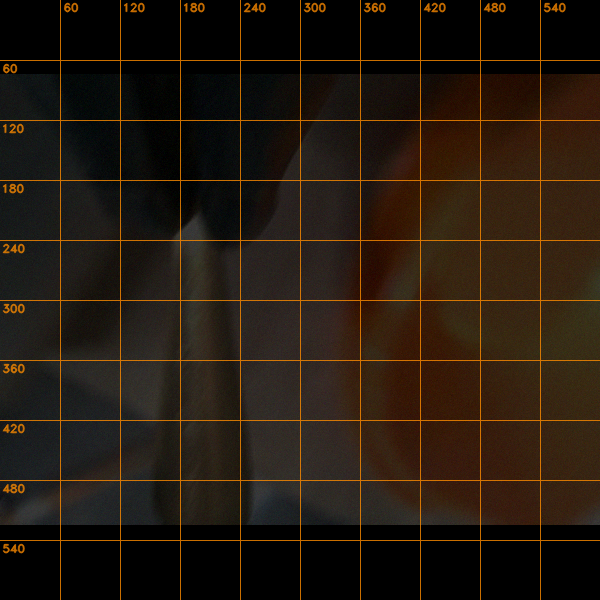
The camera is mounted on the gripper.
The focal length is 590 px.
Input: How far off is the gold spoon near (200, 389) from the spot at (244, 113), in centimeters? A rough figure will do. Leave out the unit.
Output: 6
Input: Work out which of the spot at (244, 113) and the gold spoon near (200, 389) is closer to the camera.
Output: spot at (244, 113)
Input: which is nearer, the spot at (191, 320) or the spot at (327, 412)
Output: spot at (191, 320)
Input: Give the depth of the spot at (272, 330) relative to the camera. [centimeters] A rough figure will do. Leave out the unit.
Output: 22
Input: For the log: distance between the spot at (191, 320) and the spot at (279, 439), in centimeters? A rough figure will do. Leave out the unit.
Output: 15
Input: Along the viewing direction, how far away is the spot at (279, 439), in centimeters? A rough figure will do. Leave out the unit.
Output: 25
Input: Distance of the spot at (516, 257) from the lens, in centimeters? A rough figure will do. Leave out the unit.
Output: 25
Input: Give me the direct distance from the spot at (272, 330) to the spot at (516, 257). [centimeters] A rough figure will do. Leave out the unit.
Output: 11
